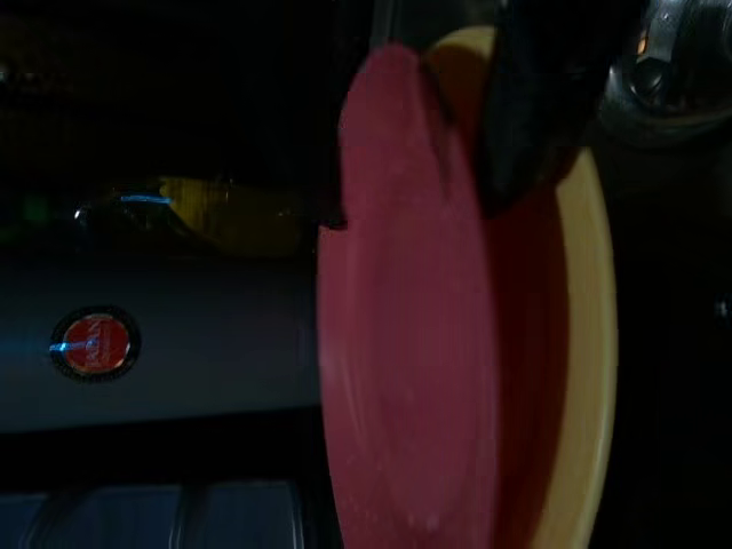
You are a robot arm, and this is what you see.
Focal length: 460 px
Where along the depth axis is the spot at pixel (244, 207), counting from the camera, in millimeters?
About 426 millimeters from the camera.
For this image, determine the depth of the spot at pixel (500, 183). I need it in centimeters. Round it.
9 centimeters or so.
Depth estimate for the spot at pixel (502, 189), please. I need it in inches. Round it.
3 inches from the camera.
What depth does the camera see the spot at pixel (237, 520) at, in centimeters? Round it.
It's about 40 centimeters away.
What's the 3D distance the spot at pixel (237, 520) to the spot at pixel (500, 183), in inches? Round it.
roughly 16 inches
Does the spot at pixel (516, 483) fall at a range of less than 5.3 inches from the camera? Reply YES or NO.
YES
